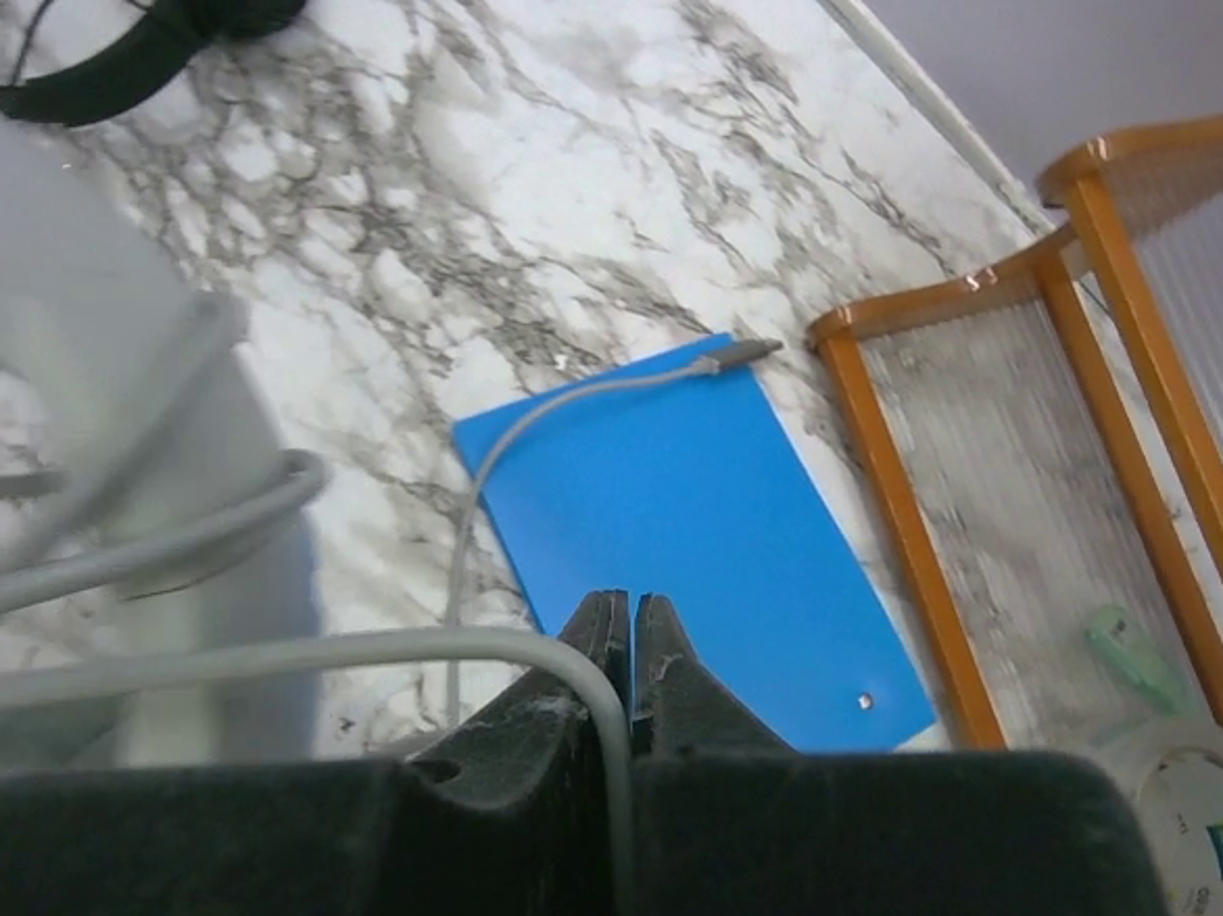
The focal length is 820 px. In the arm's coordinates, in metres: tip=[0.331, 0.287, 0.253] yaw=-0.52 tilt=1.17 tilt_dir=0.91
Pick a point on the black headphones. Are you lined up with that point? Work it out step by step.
Black headphones: at (101, 88)
Spot straight below the gripper: (494, 692)
Error right in the image ≈ -0.177 m
Error up in the image ≈ 0.239 m
Image right, in the arm's axes = (cos(yaw), sin(yaw)) = (cos(-0.52), sin(-0.52)) = (0.868, -0.497)
Image up, in the arm's axes = (-sin(yaw), cos(yaw)) = (0.497, 0.868)
Move = error right × image right + error up × image up = -0.177 × (0.868, -0.497) + 0.239 × (0.497, 0.868) = (-0.035, 0.295) m
Target = tip + move = (0.331, 0.287) + (-0.035, 0.295) = (0.296, 0.582) m
Length of the move = √((-0.035)² + 0.295²) = 0.297 m
Lined up (within 0.02 m)? 0.297 ≥ 0.02, so no
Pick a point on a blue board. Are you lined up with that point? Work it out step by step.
Blue board: at (675, 491)
Spot straight below the gripper: (494, 692)
Error right in the image ≈ 0.082 m
Error up in the image ≈ 0.098 m
Image right, in the arm's axes = (cos(yaw), sin(yaw)) = (cos(-0.52), sin(-0.52)) = (0.868, -0.497)
Image up, in the arm's axes = (-sin(yaw), cos(yaw)) = (0.497, 0.868)
Move = error right × image right + error up × image up = 0.082 × (0.868, -0.497) + 0.098 × (0.497, 0.868) = (0.120, 0.044) m
Target = tip + move = (0.331, 0.287) + (0.120, 0.044) = (0.451, 0.331) m
Length of the move = √(0.120² + 0.044²) = 0.128 m
Lined up (within 0.02 m)? 0.128 ≥ 0.02, so no
